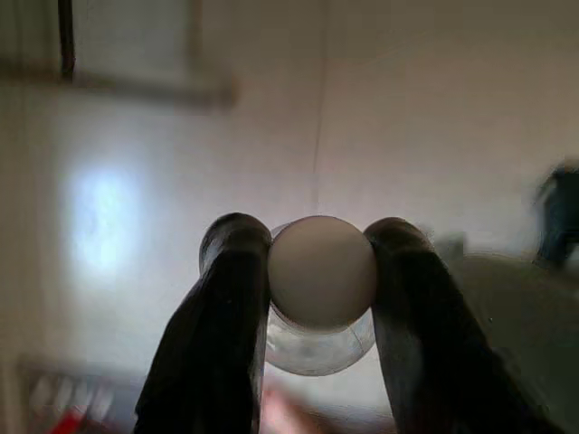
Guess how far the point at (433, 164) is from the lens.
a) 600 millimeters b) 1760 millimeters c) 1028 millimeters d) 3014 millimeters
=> a)
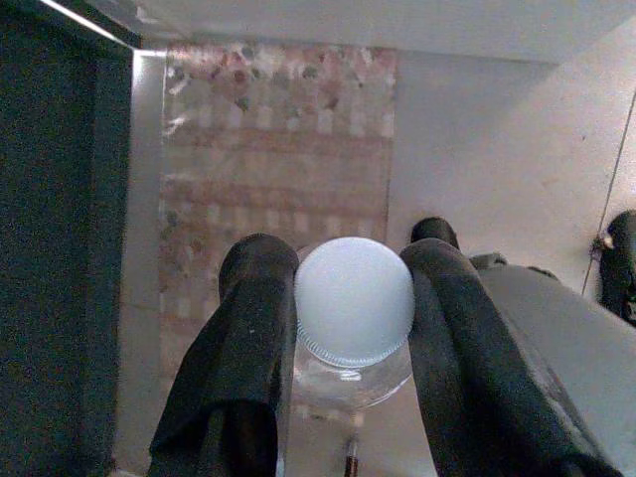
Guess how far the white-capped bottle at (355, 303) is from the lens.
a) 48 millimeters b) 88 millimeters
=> b)
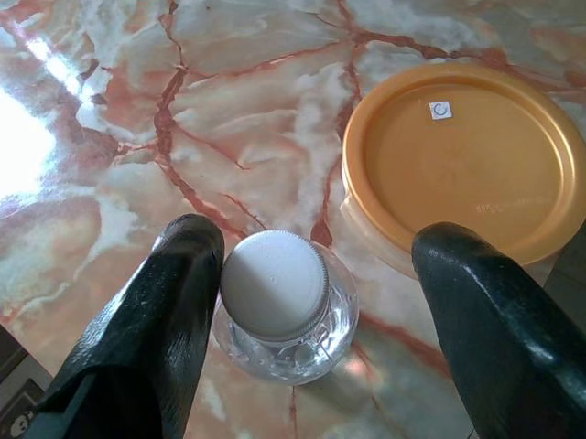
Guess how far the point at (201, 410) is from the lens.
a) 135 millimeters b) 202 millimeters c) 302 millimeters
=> b)
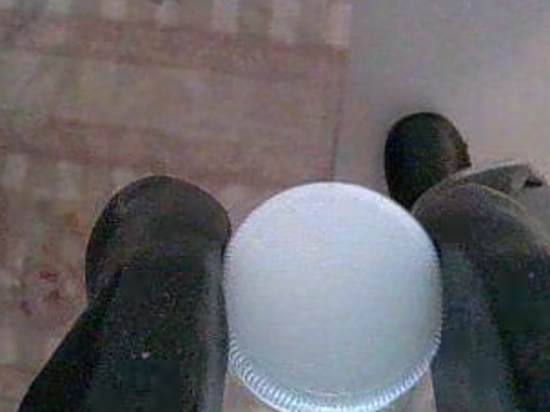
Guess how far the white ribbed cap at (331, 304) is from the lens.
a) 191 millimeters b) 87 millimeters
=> b)
